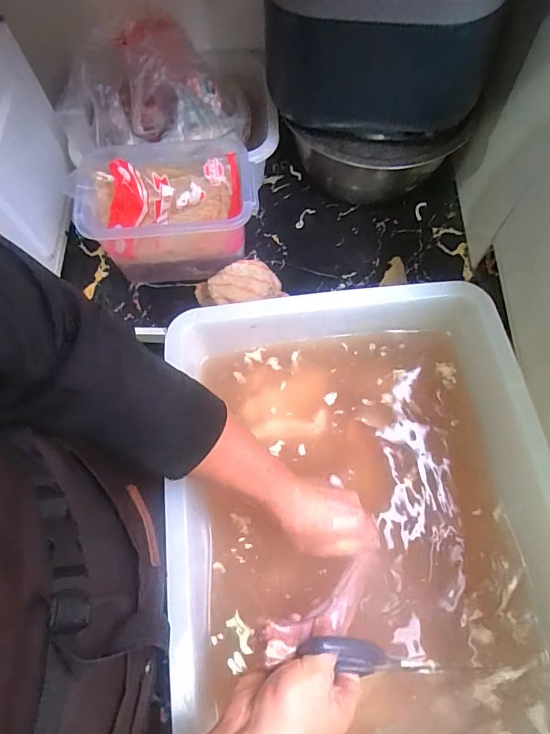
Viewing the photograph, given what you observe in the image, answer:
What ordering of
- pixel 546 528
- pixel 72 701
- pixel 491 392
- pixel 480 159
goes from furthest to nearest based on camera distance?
pixel 480 159 → pixel 491 392 → pixel 546 528 → pixel 72 701

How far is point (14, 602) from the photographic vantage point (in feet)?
0.637

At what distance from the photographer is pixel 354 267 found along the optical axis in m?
0.706

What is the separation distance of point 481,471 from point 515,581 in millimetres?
117

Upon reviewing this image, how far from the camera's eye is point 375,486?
520 millimetres

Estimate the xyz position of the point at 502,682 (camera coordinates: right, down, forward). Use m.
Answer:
(0.222, 0.307, 0.445)

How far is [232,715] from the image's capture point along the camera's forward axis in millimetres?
338

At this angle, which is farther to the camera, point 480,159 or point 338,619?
point 480,159

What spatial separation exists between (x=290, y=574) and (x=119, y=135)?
0.632 m

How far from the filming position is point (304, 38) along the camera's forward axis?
46.4cm

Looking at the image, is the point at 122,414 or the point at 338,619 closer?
the point at 122,414

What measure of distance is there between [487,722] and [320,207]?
66.9 centimetres

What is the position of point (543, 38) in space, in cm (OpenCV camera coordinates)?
(25.3, -31.0, 43.0)

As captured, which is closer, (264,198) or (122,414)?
(122,414)

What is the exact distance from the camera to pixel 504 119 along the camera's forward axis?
538 millimetres

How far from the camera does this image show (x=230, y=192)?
0.614 metres

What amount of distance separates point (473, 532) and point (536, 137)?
0.434 metres

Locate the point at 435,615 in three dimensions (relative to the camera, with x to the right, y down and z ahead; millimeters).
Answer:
(163, 252, 463)

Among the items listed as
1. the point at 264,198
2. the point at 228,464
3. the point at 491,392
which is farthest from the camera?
the point at 264,198

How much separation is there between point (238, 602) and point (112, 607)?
0.236m

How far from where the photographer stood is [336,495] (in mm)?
463

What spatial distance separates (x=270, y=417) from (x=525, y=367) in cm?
30.4

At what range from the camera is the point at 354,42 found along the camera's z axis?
0.447m
